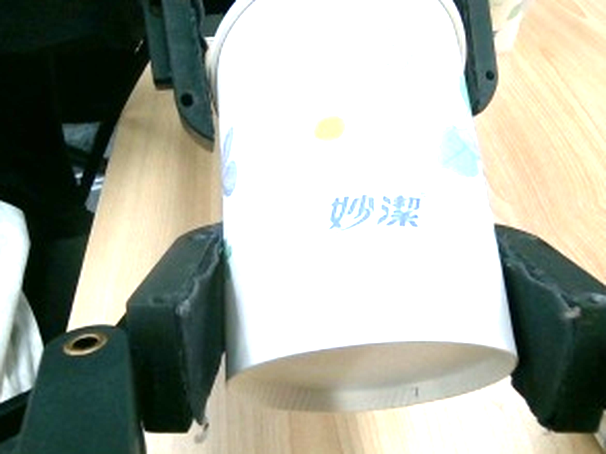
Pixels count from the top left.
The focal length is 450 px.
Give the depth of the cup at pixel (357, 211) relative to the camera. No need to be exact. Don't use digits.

seven centimetres

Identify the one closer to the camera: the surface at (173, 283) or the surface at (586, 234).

the surface at (173, 283)

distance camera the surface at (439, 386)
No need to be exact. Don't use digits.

nine centimetres

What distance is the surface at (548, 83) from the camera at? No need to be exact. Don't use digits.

thirty-two centimetres

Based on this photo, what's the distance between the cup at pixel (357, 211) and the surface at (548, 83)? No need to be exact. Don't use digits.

thirty-two centimetres

